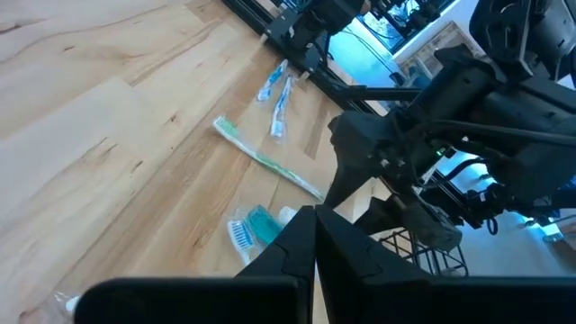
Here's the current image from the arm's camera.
**which is deeper the surface at <253, 143> or the surface at <31, 93>**
The surface at <253, 143>

**In terms of depth, which comes first from the camera: the surface at <206, 121> or the surface at <142, 272>?**
The surface at <142, 272>

**What's the camera depth reading for the surface at <511, 138>?**
198 millimeters

**Please identify which of the surface at <236, 273> and the surface at <120, 40> is nearest the camera.**
The surface at <236, 273>

